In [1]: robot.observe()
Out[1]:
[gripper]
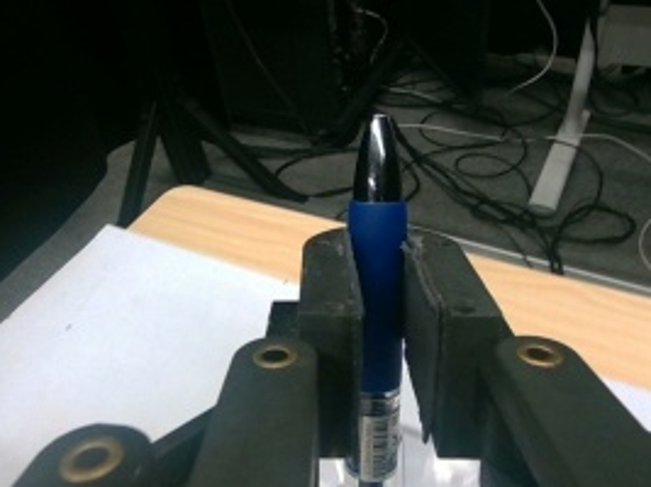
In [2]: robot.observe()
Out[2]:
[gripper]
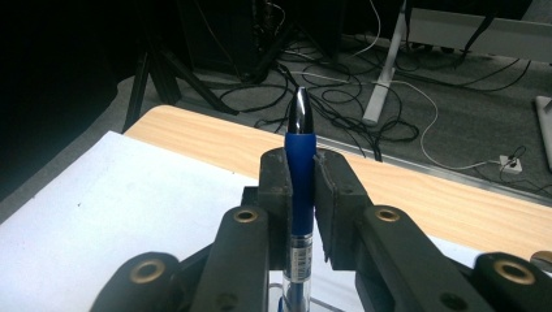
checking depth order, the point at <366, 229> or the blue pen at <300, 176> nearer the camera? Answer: The point at <366, 229> is nearer.
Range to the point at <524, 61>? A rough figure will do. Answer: Around 1.6m.
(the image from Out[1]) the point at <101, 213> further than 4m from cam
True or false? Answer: false
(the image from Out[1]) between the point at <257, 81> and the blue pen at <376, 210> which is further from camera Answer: The point at <257, 81>.
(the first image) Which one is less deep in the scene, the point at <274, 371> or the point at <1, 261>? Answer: The closer one is the point at <274, 371>.
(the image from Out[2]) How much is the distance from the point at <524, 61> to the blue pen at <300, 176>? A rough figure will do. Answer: Roughly 2.2m.
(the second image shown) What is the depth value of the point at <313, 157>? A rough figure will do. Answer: About 0.1m.
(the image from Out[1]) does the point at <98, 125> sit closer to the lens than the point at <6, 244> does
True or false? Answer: false
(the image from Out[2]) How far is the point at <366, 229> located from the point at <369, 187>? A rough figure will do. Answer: Roughly 0.3m.
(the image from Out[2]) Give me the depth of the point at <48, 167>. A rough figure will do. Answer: Maybe 1.2m.
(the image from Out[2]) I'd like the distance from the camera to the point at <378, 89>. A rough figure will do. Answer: Somewhere near 1.5m.
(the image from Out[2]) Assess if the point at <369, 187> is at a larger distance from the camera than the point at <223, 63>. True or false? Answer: false
